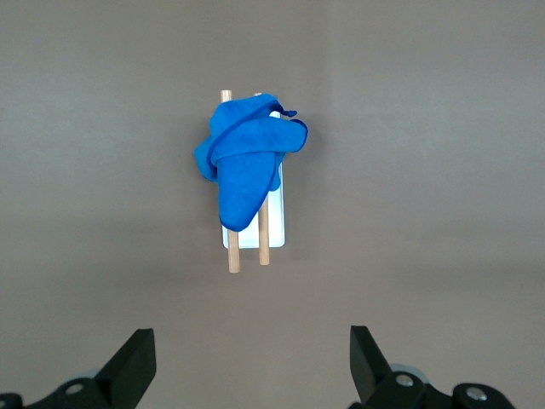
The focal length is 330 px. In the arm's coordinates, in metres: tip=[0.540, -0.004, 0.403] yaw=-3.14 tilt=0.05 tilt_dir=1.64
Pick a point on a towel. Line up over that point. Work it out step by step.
Towel: at (244, 163)
Where the gripper would land: (267, 221)
Gap right in the picture ≈ -0.026 m
Gap up in the picture ≈ 0.082 m
Picture right, in the arm's axes = (cos(yaw), sin(yaw)) = (cos(-3.14), sin(-3.14)) = (-1.000, -0.002)
Picture up, in the arm's axes = (-sin(yaw), cos(yaw)) = (0.002, -1.000)
Move = gap right × picture right + gap up × picture up = -0.026 × (-1.000, -0.002) + 0.082 × (0.002, -1.000) = (0.026, -0.082) m
New position = tip + move = (0.540, -0.004) + (0.026, -0.082) = (0.566, -0.086) m
Distance to move = √(0.026² + (-0.082)²) = 0.086 m
Lined up to begin with (within 0.02 m)? 0.086 ≥ 0.02, so no
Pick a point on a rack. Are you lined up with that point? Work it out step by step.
Rack: at (234, 256)
Where the gripper would land: (267, 221)
Gap right in the picture ≈ -0.044 m
Gap up in the picture ≈ -0.043 m
Picture right, in the arm's axes = (cos(yaw), sin(yaw)) = (cos(-3.14), sin(-3.14)) = (-1.000, -0.002)
Picture up, in the arm's axes = (-sin(yaw), cos(yaw)) = (0.002, -1.000)
Move = gap right × picture right + gap up × picture up = -0.044 × (-1.000, -0.002) + (-0.043) × (0.002, -1.000) = (0.044, 0.043) m
New position = tip + move = (0.540, -0.004) + (0.044, 0.043) = (0.584, 0.039) m
Distance to move = √(0.044² + 0.043²) = 0.062 m
Lined up (within 0.02 m)? 0.062 ≥ 0.02, so no
